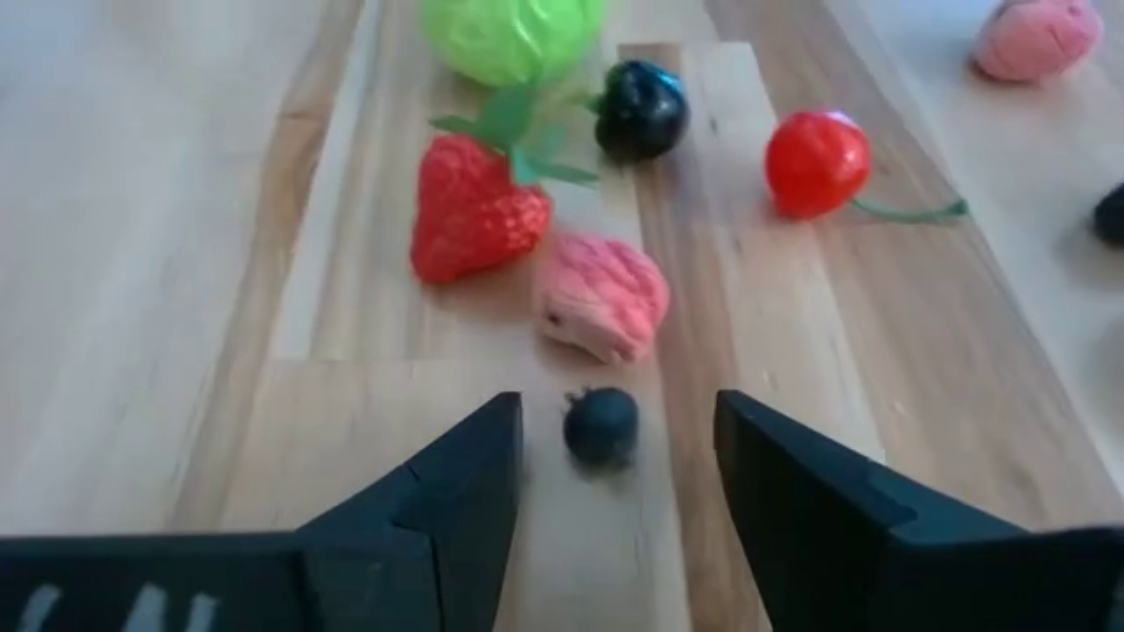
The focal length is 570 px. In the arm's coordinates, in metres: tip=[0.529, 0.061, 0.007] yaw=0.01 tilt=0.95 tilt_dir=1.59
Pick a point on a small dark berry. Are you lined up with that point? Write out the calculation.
Small dark berry: at (599, 427)
Spot straight below the gripper: (627, 412)
Error right in the image ~ -0.005 m
Error up in the image ~ -0.004 m
Image right, in the arm's axes = (cos(yaw), sin(yaw)) = (cos(0.01), sin(0.01)) = (1.000, 0.010)
Image up, in the arm's axes = (-sin(yaw), cos(yaw)) = (-0.010, 1.000)
Move = error right * image right + error up * image up = -0.005 * (1.000, 0.010) + (-0.004) * (-0.010, 1.000) = (-0.005, -0.004) m
New position = tip + move = (0.529, 0.061) + (-0.005, -0.004) = (0.524, 0.057) m
Distance to move = sqrt((-0.005)**2 + (-0.004)**2) = 0.006 m
Lined up (within 0.02 m)? 0.006 < 0.02, so yes
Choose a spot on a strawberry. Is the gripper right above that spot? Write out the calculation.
Strawberry: at (475, 208)
Spot straight below the gripper: (627, 412)
Error right in the image ~ -0.031 m
Error up in the image ~ 0.039 m
Image right, in the arm's axes = (cos(yaw), sin(yaw)) = (cos(0.01), sin(0.01)) = (1.000, 0.010)
Image up, in the arm's axes = (-sin(yaw), cos(yaw)) = (-0.010, 1.000)
Move = error right * image right + error up * image up = -0.031 * (1.000, 0.010) + 0.039 * (-0.010, 1.000) = (-0.031, 0.039) m
New position = tip + move = (0.529, 0.061) + (-0.031, 0.039) = (0.498, 0.100) m
Distance to move = sqrt((-0.031)**2 + 0.039**2) = 0.050 m
Lined up (within 0.02 m)? 0.050 >= 0.02, so no
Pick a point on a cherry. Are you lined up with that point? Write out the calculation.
Cherry: at (821, 162)
Spot straight below the gripper: (627, 412)
Error right in the image ~ 0.048 m
Error up in the image ~ 0.059 m
Image right, in the arm's axes = (cos(yaw), sin(yaw)) = (cos(0.01), sin(0.01)) = (1.000, 0.010)
Image up, in the arm's axes = (-sin(yaw), cos(yaw)) = (-0.010, 1.000)
Move = error right * image right + error up * image up = 0.048 * (1.000, 0.010) + 0.059 * (-0.010, 1.000) = (0.047, 0.059) m
New position = tip + move = (0.529, 0.061) + (0.047, 0.059) = (0.576, 0.120) m
Distance to move = sqrt(0.047**2 + 0.059**2) = 0.075 m
Lined up (within 0.02 m)? 0.075 >= 0.02, so no
